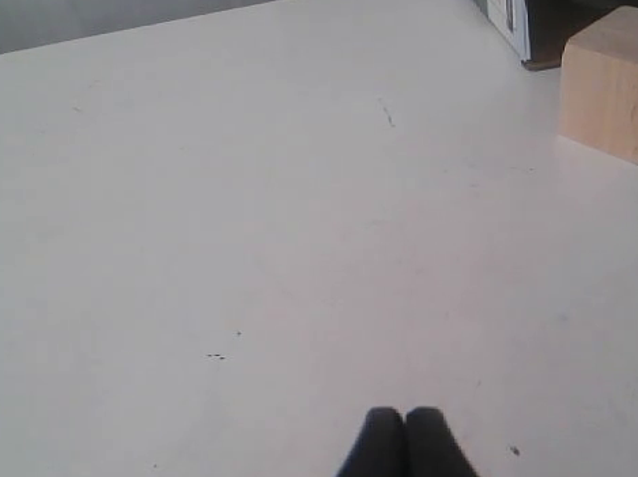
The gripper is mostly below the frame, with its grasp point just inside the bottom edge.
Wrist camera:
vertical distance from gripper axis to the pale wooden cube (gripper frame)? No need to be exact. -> Go 47 mm up.
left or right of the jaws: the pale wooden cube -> For the pale wooden cube, it's right.
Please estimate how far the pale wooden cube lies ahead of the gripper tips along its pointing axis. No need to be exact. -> 326 mm.
